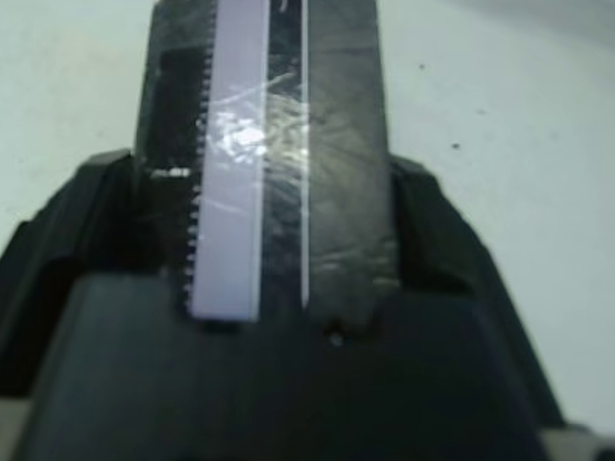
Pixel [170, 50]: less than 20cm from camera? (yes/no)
yes

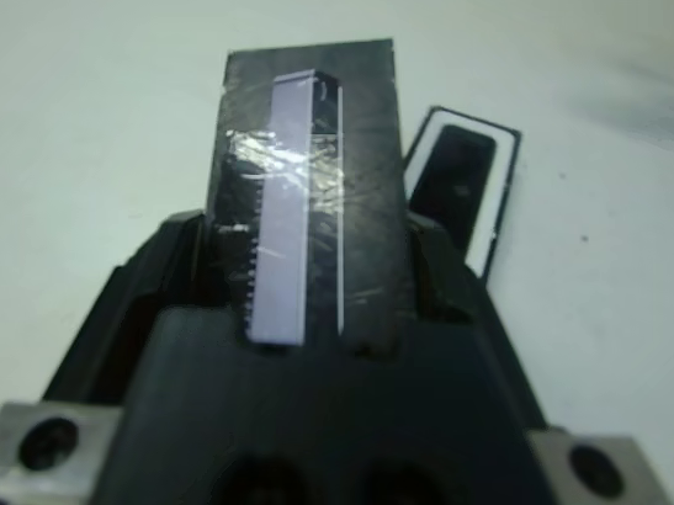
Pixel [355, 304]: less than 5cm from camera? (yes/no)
no

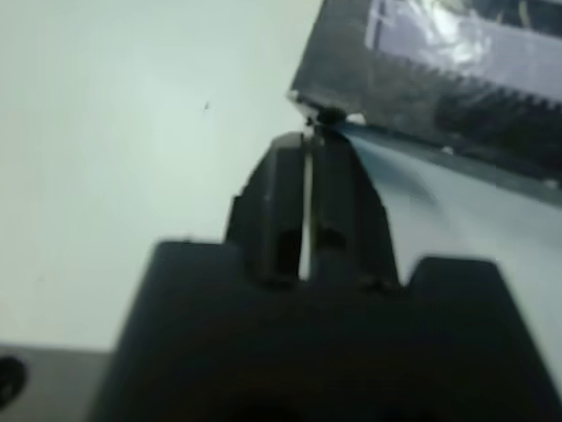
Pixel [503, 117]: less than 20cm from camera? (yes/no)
yes

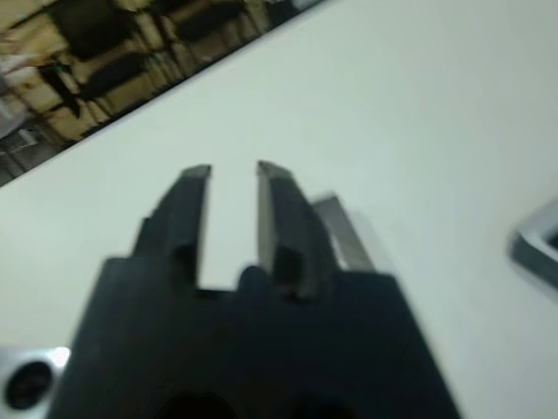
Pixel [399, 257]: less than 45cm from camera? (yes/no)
yes

